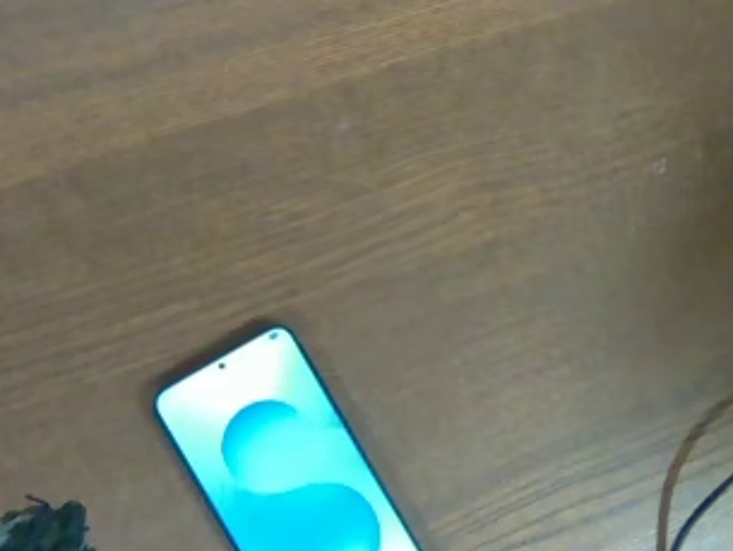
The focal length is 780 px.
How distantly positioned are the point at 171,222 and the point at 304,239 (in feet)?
0.217

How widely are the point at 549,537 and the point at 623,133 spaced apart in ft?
0.758

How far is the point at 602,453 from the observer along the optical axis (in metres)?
0.415

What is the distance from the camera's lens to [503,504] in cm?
40.6

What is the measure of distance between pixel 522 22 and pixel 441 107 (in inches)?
2.85

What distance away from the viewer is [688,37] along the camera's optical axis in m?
0.454

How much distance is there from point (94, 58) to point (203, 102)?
57 millimetres

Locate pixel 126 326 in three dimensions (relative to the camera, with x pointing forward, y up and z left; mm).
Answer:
(400, -25, 116)

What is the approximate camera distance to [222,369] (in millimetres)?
392

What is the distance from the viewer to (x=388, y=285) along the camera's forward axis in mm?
415

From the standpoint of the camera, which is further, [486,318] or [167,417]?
[486,318]

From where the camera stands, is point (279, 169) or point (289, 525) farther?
point (279, 169)

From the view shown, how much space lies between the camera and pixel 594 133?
43.9cm

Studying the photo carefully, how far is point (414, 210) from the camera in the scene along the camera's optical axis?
42.2 cm

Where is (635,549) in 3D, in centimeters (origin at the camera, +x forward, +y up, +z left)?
(40.9, -15.0, -14.7)

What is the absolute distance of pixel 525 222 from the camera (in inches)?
16.83

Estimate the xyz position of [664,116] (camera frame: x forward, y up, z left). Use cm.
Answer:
(44.5, 9.4, -17.6)

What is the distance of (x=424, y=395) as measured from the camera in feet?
1.343

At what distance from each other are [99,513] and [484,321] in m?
0.211

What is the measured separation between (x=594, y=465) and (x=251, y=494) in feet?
0.595
